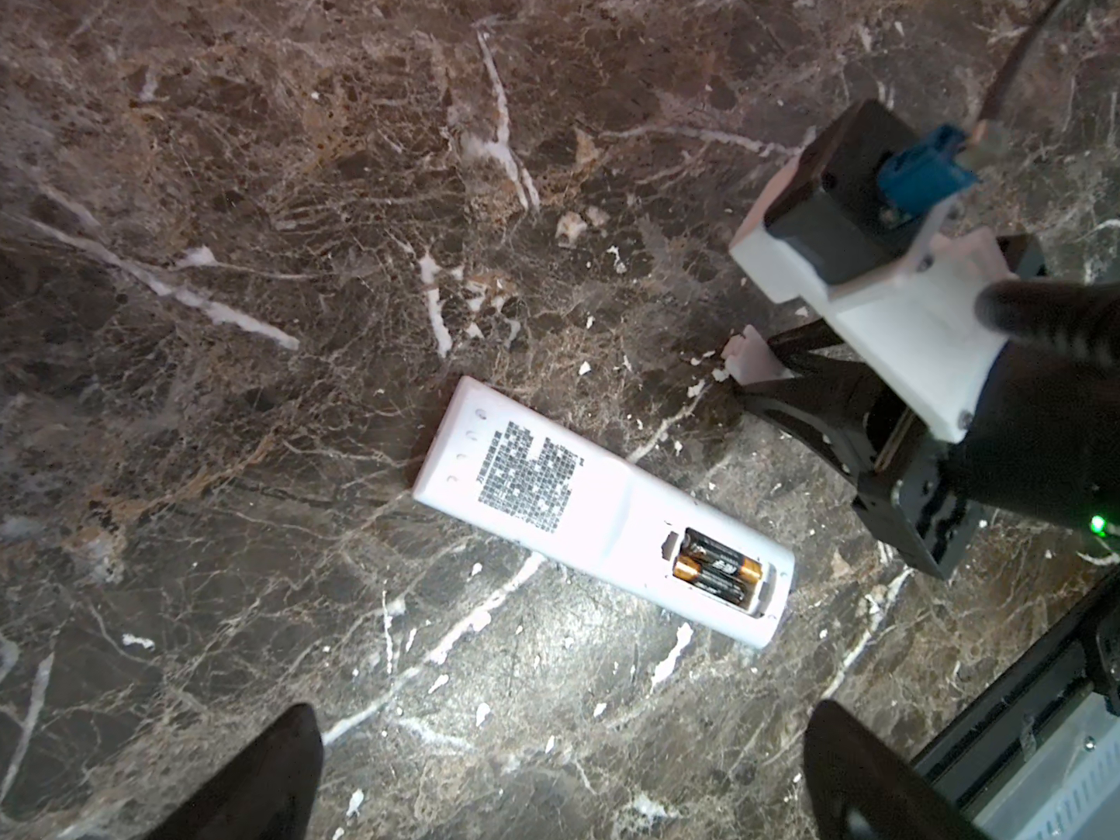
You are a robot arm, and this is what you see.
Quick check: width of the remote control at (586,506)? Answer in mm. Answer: About 47 mm.
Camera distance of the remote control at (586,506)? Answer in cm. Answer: About 22 cm.
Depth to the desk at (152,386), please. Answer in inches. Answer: About 7 in.
